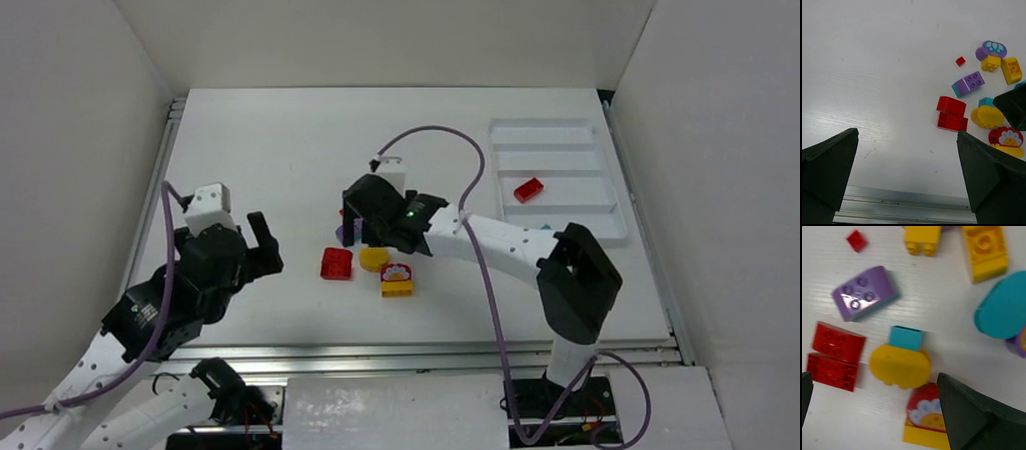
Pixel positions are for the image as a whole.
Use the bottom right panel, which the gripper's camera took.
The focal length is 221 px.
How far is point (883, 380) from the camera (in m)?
0.23
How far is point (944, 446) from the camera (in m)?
0.22
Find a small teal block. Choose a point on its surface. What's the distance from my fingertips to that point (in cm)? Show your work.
Where the fingertips would meet: at (874, 378), depth ~ 14.9 cm
Small teal block: at (905, 338), depth ~ 21.5 cm
Forward = object depth - fingertip depth = 21.5 - 14.9 = 6.6 cm
Right of the fingertips ~ 2.9 cm
Down from the fingertips ~ -3.1 cm
Straight-line distance = sqrt(forward**2 + right**2 + down**2) = sqrt(6.6**2 + 2.9**2 + (-3.1)**2) = 7.8 cm
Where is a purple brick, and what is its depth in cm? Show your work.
Location: (865, 291)
Opposite edges: (837, 308), (891, 279)
Span in the image = sqrt((891 - 837)**2 + (308 - 279)**2) = 61 px
True span ~ 6.0 cm
Depth = focal length * true span / span in the image = 221 * 6.0 / 61 = 21.7 cm
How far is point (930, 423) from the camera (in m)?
0.22
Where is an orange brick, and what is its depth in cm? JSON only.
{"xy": [984, 244], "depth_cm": 20.0}
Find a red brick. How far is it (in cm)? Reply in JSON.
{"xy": [835, 355], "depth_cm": 24.6}
